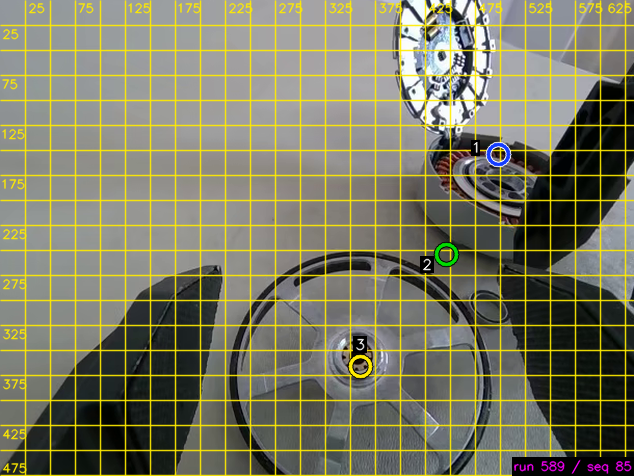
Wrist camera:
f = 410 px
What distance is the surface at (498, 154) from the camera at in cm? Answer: 24.0
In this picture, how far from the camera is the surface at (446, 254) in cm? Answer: 21.4
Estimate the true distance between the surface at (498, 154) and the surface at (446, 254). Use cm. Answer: 7.4
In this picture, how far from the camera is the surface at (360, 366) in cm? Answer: 11.4
